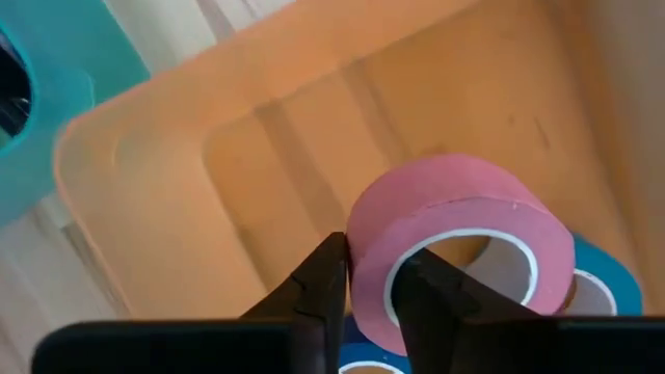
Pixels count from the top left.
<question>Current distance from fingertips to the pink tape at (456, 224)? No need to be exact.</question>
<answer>33 mm.</answer>
